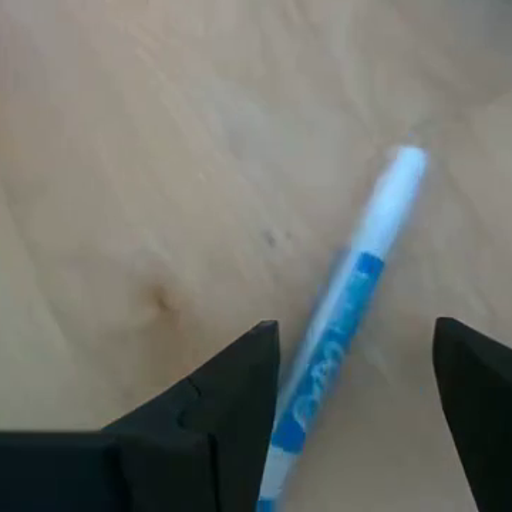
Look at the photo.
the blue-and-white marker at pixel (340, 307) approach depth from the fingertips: 0.7 centimetres
